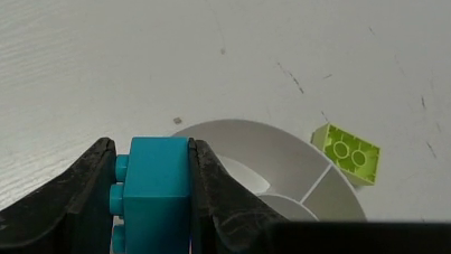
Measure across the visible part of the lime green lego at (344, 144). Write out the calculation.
True size ≈ 5.5 cm
Edge pixels: (325, 125), (376, 176)
Size in the image = √((376 − 325)² + (176 − 125)²) = 72 px
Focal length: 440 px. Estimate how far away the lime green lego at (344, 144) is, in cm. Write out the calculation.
Depth = focal length × true size / size in the image = 440 × 5.5 / 72 = 33.6 cm
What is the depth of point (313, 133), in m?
0.350
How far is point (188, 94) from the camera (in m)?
0.339
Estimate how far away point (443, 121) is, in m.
0.394
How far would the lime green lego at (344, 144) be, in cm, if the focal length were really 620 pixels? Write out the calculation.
Depth = focal length × true size / size in the image = 620 × 5.5 / 72 = 47.4 cm
